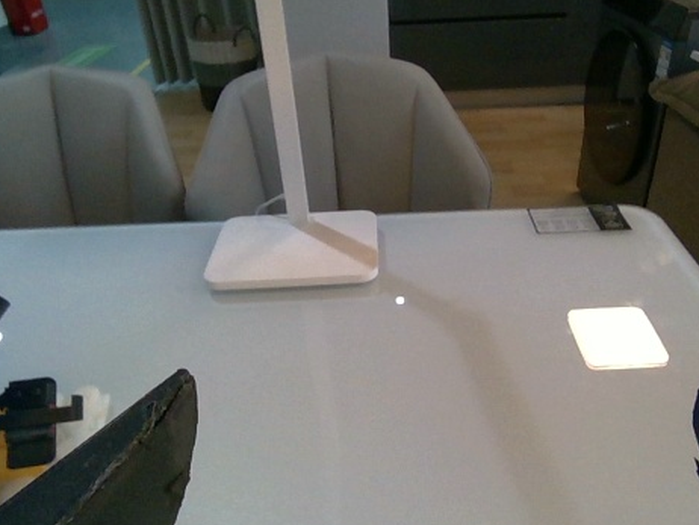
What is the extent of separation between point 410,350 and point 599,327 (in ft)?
0.710

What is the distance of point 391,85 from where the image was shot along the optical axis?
103.8 cm

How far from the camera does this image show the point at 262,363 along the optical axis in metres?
0.647

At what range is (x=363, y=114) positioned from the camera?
3.474 feet

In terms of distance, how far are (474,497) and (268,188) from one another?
659 millimetres

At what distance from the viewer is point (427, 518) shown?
478 millimetres

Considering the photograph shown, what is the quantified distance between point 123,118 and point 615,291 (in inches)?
32.45

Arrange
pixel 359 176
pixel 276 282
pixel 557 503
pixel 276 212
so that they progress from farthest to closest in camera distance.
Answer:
pixel 359 176, pixel 276 212, pixel 276 282, pixel 557 503

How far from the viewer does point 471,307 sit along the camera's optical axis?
2.311 ft

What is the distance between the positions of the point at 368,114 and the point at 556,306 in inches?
20.53

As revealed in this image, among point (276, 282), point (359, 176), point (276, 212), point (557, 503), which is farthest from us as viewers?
point (359, 176)

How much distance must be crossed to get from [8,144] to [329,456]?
0.860 metres

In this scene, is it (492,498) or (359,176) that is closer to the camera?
(492,498)

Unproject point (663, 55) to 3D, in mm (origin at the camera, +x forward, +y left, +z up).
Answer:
(1732, -942, 624)

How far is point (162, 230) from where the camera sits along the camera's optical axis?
2.957ft

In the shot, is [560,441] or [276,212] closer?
[560,441]

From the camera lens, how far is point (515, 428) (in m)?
0.545

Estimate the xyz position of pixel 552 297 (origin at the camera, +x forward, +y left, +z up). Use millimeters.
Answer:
(711, -246, -42)

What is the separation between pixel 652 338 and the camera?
0.636 metres

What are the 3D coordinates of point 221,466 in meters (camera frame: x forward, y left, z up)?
(0.532, 0.110, -0.178)

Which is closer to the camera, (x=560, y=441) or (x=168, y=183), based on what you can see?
(x=560, y=441)

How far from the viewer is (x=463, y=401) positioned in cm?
57.9

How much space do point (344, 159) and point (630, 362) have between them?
0.641m
